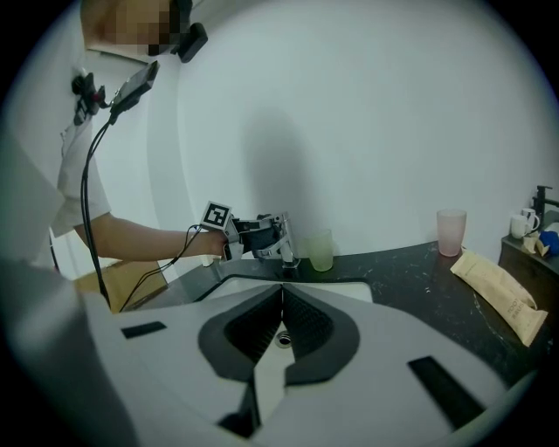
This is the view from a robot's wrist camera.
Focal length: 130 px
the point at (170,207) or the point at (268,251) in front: the point at (268,251)
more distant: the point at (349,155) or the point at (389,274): the point at (349,155)
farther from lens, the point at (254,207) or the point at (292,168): the point at (254,207)
